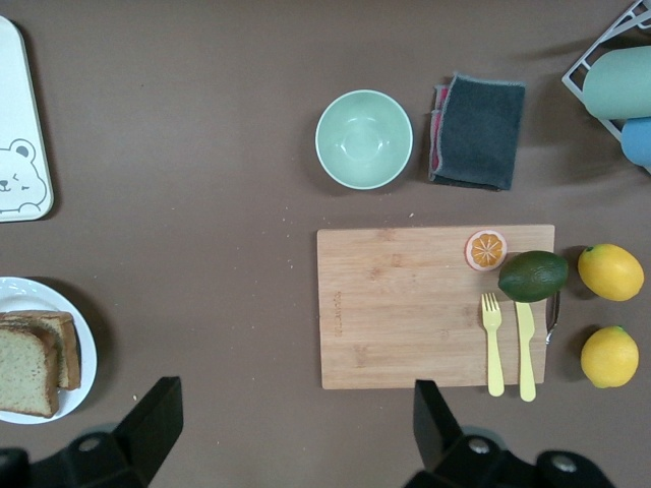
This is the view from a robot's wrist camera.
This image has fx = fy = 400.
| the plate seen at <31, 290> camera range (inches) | 21.8 |
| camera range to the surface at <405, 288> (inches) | 21.9 |
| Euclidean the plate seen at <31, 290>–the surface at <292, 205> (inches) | 15.4 |
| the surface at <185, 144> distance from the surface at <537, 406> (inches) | 25.5 |
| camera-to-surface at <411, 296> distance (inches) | 22.0 |
